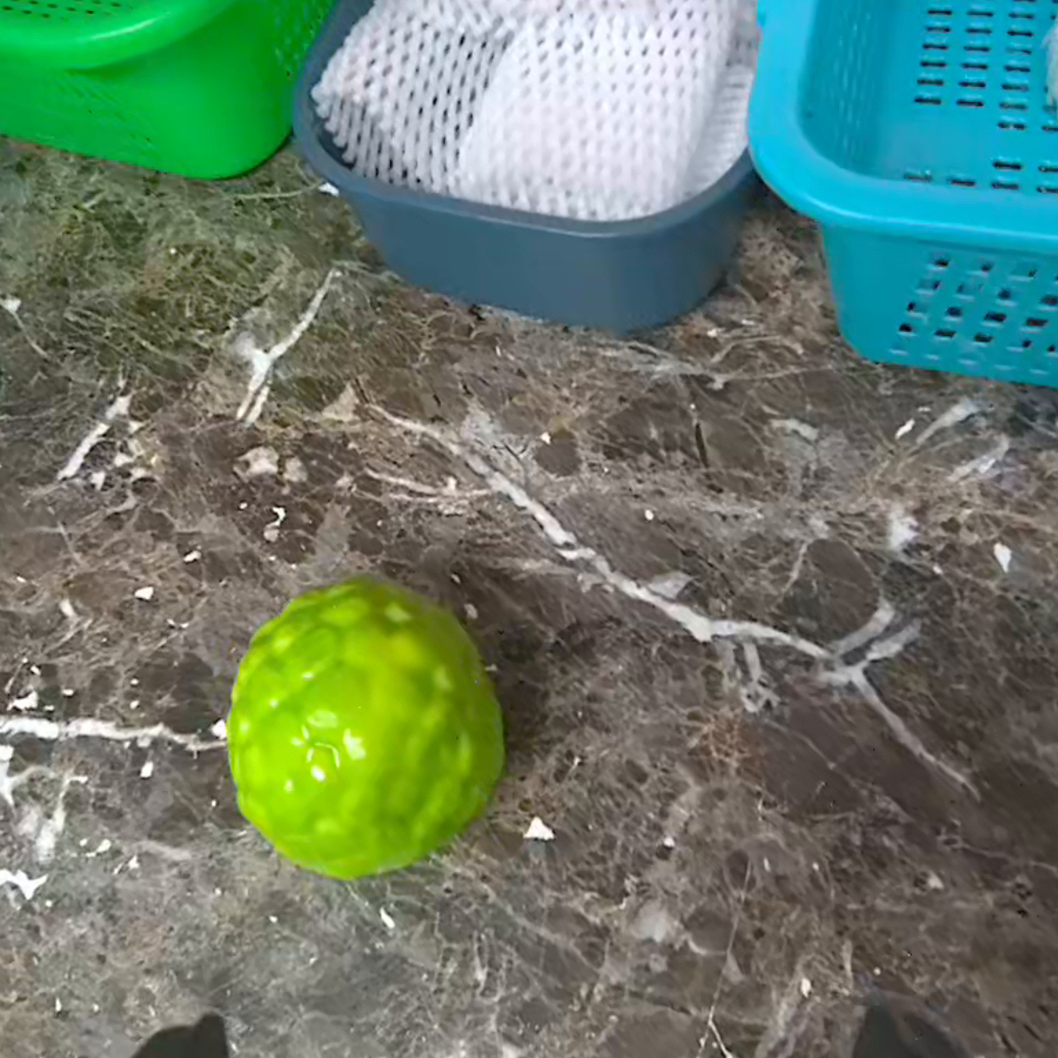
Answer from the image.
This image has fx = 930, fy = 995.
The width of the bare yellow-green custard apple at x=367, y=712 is 3 in.
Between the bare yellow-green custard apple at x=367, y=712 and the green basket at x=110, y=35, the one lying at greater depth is the green basket.
